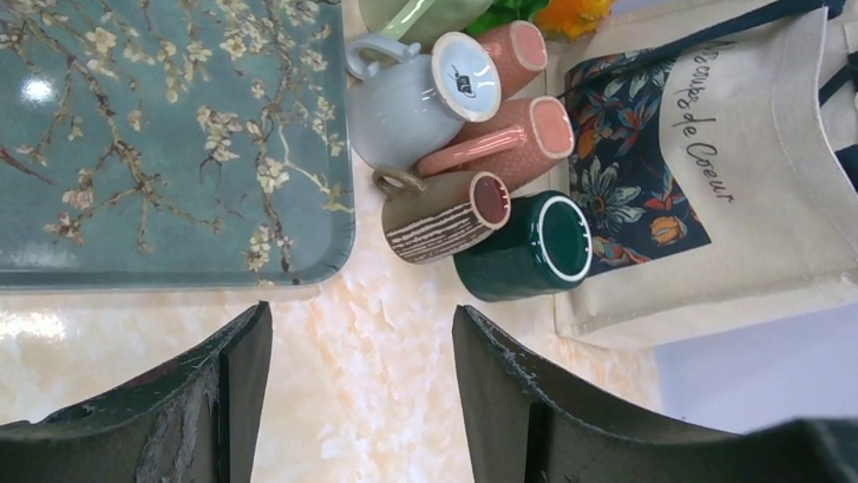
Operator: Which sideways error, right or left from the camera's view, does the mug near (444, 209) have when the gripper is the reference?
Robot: right
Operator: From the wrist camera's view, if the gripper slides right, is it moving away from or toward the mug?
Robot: toward
